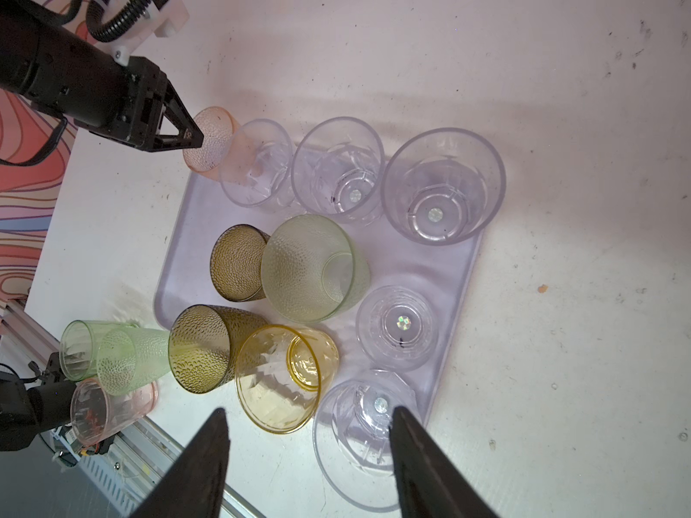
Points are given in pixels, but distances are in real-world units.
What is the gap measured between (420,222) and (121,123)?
28.7 centimetres

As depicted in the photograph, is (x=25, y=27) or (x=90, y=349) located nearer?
(x=25, y=27)

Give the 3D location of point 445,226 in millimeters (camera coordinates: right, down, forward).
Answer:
(94, -29, 298)

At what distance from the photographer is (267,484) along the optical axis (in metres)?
0.33

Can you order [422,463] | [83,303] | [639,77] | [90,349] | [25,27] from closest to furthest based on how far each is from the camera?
[422,463], [25,27], [639,77], [90,349], [83,303]

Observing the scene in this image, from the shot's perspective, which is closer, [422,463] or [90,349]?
[422,463]

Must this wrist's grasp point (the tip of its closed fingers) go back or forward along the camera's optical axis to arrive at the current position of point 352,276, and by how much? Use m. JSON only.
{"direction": "forward", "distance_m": 0.117}

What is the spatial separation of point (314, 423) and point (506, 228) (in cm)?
23.7

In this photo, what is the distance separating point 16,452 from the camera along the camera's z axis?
44.9 centimetres

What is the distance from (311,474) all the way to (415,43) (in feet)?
1.52

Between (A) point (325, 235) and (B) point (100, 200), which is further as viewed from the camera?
(B) point (100, 200)

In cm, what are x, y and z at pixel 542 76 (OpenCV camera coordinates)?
(18.2, -16.1, 30.2)

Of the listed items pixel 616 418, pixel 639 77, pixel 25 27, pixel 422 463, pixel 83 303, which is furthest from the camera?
pixel 83 303

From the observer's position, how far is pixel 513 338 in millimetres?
283

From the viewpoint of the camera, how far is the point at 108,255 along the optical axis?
0.44 meters

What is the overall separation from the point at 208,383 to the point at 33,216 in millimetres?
621

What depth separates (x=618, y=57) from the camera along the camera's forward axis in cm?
28.9

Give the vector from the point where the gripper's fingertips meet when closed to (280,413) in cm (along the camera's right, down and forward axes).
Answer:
(-4.1, 7.0, 14.2)

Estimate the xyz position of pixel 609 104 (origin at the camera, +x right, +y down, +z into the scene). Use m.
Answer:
(0.224, -0.125, 0.286)

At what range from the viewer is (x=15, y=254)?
507 mm

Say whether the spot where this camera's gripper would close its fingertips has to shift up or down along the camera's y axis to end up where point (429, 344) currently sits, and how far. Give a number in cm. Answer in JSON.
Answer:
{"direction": "down", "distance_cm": 2.6}

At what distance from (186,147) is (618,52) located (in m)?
0.41

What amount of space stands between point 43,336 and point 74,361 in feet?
0.77

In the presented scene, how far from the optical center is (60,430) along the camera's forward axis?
411 mm

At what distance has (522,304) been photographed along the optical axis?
0.932 ft

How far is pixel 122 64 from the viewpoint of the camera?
0.22m

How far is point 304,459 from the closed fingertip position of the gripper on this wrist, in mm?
276
